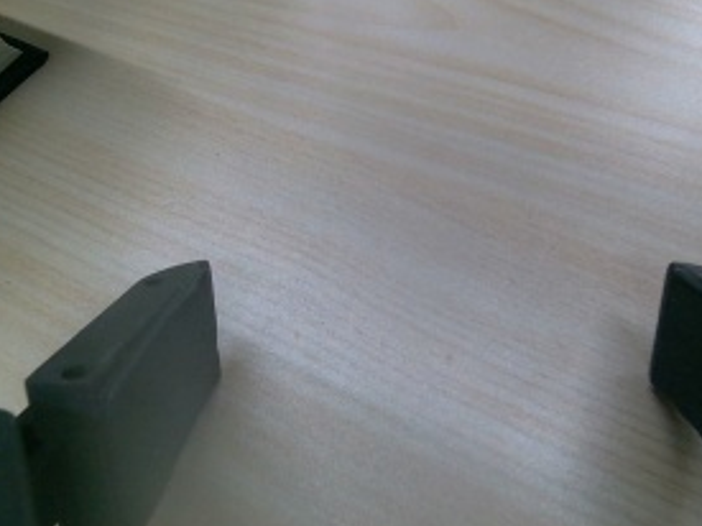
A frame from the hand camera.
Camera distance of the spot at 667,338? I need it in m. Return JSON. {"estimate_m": 0.083}
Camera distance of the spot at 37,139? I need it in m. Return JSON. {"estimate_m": 0.135}
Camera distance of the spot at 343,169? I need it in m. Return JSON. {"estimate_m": 0.126}
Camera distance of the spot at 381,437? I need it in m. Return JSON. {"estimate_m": 0.097}
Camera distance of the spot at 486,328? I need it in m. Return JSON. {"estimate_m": 0.105}
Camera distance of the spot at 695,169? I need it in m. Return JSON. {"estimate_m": 0.120}
